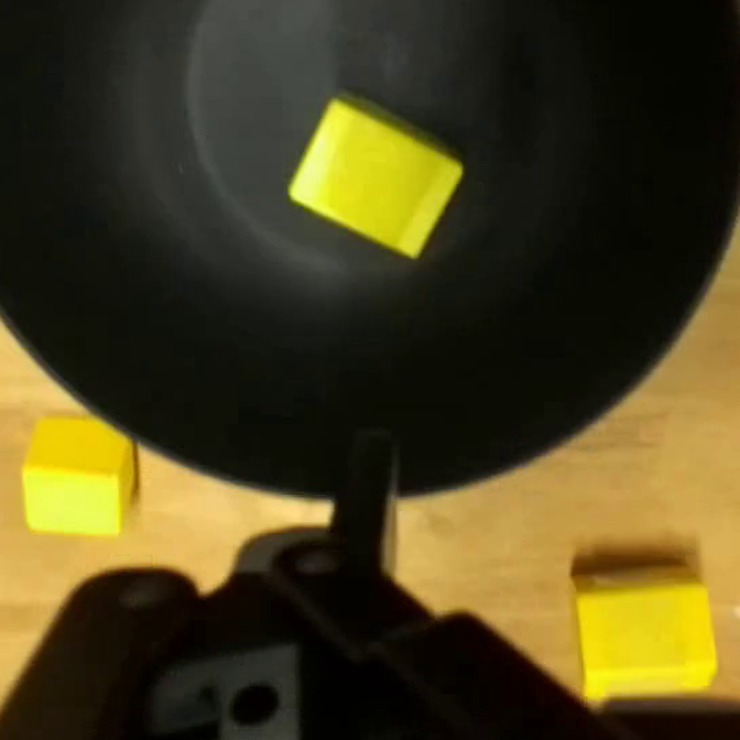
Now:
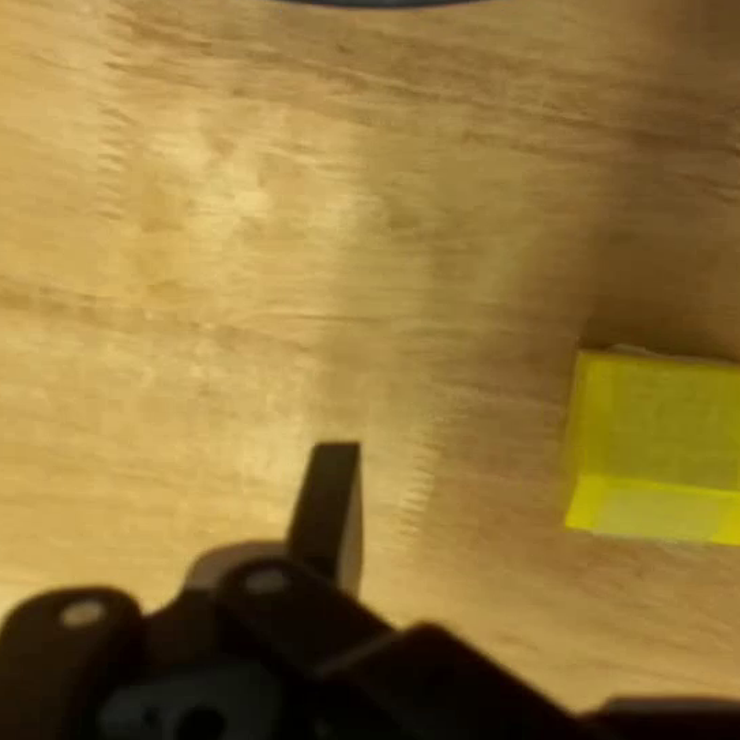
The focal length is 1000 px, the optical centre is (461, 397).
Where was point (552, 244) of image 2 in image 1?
[539, 517]
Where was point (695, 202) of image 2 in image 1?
[626, 476]
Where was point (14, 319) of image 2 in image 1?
hidden
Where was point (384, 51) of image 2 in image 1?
hidden
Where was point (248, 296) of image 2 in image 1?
hidden
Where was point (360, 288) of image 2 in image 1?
[417, 565]
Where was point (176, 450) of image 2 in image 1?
hidden
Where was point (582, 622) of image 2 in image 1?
hidden
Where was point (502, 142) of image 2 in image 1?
hidden
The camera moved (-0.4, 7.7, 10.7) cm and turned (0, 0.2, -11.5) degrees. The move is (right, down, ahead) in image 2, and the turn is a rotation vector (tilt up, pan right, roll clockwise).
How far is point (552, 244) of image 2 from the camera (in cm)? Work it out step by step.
In image 1: (539, 517)
Lens distortion: small
Without the rotation = (539, 517) rotated by (0, -0.2, 11.5) degrees = (510, 530)
Parallax in y = 530 - 244 = 286 px
Pixels from centre = 530 - 397 = 133 px
Depth = (focal length * move down - pixels from centre * move ahead) / parallax = (1000 * 7.7 - 133 * 10.7) / 286 = (7700 - 1423.1) / 286 = 6276.9 / 286 = 21.9 cm
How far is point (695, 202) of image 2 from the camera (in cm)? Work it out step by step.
In image 1: (626, 476)
Lens distortion: small
Without the rotation = (626, 476) rotated by (0, -0.2, 11.5) degrees = (603, 507)
Parallax in y = 507 - 202 = 305 px
Pixels from centre = 507 - 397 = 110 px
Depth = (focal length * move down - pixels from centre * move ahead) / parallax = (1000 * 7.7 - 110 * 10.7) / 305 = (7700 - 1177) / 305 = 6523 / 305 = 21.4 cm
